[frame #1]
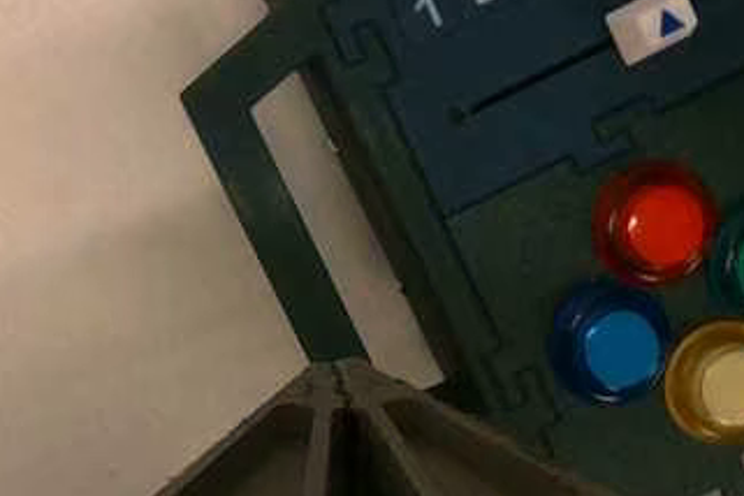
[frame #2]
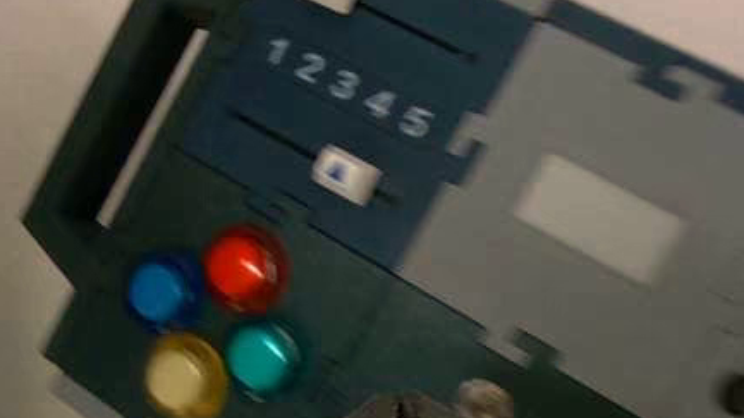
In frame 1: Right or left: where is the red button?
right
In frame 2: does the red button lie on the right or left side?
left
